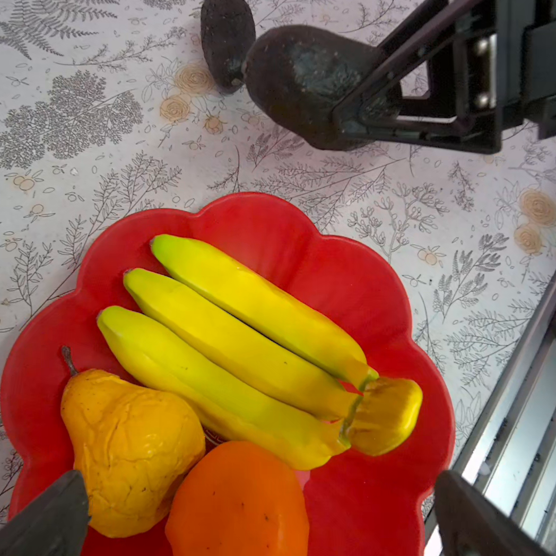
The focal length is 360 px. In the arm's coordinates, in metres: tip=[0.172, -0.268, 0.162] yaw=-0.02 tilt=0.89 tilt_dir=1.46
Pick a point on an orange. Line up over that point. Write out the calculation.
Orange: pixel (237, 528)
Spot straight below the gripper: (249, 461)
Error right in the picture ≈ -0.004 m
Error up in the picture ≈ -0.025 m
Picture right, in the arm's axes = (cos(yaw), sin(yaw)) = (cos(-0.02), sin(-0.02)) = (1.000, -0.020)
Picture up, in the arm's axes = (-sin(yaw), cos(yaw)) = (0.020, 1.000)
Move = error right × picture right + error up × picture up = -0.004 × (1.000, -0.020) + (-0.025) × (0.020, 1.000) = (-0.005, -0.025) m
New position = tip + move = (0.172, -0.268) + (-0.005, -0.025) = (0.167, -0.293) m
Length of the move = √((-0.005)² + (-0.025)²) = 0.025 m
Lined up before moving (within 0.02 m)? 0.025 ≥ 0.02, so no
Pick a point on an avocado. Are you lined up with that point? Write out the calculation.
Avocado: pixel (227, 35)
Spot straight below the gripper: (249, 461)
Error right in the picture ≈ -0.025 m
Error up in the picture ≈ 0.308 m
Picture right, in the arm's axes = (cos(yaw), sin(yaw)) = (cos(-0.02), sin(-0.02)) = (1.000, -0.020)
Picture up, in the arm's axes = (-sin(yaw), cos(yaw)) = (0.020, 1.000)
Move = error right × picture right + error up × picture up = -0.025 × (1.000, -0.020) + 0.308 × (0.020, 1.000) = (-0.019, 0.308) m
New position = tip + move = (0.172, -0.268) + (-0.019, 0.308) = (0.153, 0.040) m
Length of the move = √((-0.019)² + 0.308²) = 0.309 m
Lined up (within 0.02 m)? 0.309 ≥ 0.02, so no
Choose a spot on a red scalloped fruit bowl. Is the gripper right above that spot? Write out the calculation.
Red scalloped fruit bowl: pixel (365, 494)
Spot straight below the gripper: (249, 461)
Error right in the picture ≈ 0.072 m
Error up in the picture ≈ -0.019 m
Picture right, in the arm's axes = (cos(yaw), sin(yaw)) = (cos(-0.02), sin(-0.02)) = (1.000, -0.020)
Picture up, in the arm's axes = (-sin(yaw), cos(yaw)) = (0.020, 1.000)
Move = error right × picture right + error up × picture up = 0.072 × (1.000, -0.020) + (-0.019) × (0.020, 1.000) = (0.072, -0.020) m
New position = tip + move = (0.172, -0.268) + (0.072, -0.020) = (0.244, -0.288) m
Length of the move = √(0.072² + (-0.020)²) = 0.075 m
Lined up (within 0.02 m)? 0.075 ≥ 0.02, so no
